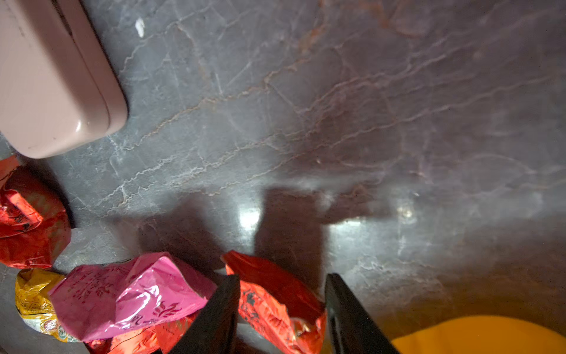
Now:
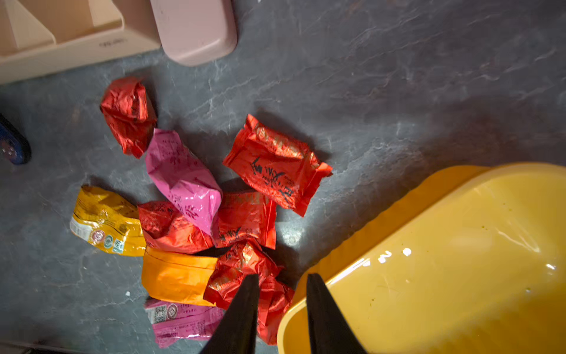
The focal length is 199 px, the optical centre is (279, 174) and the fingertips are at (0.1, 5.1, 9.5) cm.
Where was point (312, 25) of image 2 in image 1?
[238, 77]
